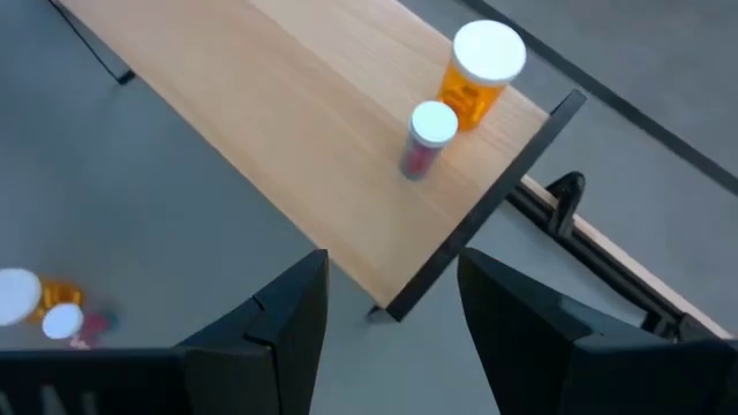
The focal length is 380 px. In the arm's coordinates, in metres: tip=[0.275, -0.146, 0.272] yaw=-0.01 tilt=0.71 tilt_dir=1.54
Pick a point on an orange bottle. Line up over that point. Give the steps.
Orange bottle: pixel (488, 57)
Going straight down, the gripper lands at: (378, 309)
Gap right in the picture ~ 0.063 m
Gap up in the picture ~ 0.139 m
Picture right, in the arm's axes = (cos(yaw), sin(yaw)) = (cos(-0.01), sin(-0.01)) = (1.000, -0.010)
Picture up, in the arm's axes = (-sin(yaw), cos(yaw)) = (0.010, 1.000)
Move = gap right * picture right + gap up * picture up = 0.063 * (1.000, -0.010) + 0.139 * (0.010, 1.000) = (0.064, 0.138) m
Goal = tip + move = (0.275, -0.146) + (0.064, 0.138) = (0.339, -0.008) m
Distance to move = sqrt(0.064**2 + 0.138**2) = 0.152 m
Lined up already (within 0.02 m)? 0.152 >= 0.02, so no
